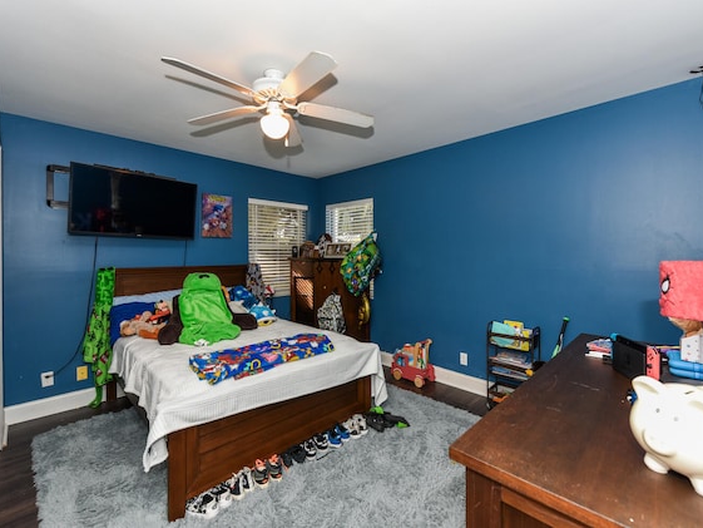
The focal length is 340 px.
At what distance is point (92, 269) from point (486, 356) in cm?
371

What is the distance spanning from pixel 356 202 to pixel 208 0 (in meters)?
3.03

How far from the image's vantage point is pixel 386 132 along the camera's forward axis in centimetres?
318

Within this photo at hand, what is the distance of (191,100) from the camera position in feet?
8.38

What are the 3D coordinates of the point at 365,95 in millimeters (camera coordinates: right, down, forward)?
(102, -1204, 2468)

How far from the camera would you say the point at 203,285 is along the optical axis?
123 inches

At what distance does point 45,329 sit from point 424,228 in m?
3.62

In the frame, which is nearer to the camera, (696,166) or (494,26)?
(494,26)

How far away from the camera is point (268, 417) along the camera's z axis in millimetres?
2216

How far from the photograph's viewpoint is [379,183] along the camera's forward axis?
4199 mm

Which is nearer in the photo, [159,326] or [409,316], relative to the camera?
[159,326]

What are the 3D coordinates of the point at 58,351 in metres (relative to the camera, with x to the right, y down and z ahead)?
(-2.55, 0.77, 3.04)

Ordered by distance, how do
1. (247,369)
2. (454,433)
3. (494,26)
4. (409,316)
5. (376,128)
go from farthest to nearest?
1. (409,316)
2. (376,128)
3. (454,433)
4. (247,369)
5. (494,26)

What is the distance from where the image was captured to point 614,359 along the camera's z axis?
4.88 feet

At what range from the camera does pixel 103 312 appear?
308 cm

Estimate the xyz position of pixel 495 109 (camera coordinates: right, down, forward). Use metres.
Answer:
(1.14, -1.22, 2.70)

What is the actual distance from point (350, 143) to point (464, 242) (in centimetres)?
152

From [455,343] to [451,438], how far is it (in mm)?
1142

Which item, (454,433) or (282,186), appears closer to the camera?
(454,433)

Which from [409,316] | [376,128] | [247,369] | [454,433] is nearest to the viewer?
[247,369]

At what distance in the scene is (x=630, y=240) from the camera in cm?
247

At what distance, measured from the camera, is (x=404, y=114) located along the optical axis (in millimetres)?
2796

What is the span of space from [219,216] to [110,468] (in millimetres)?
2554
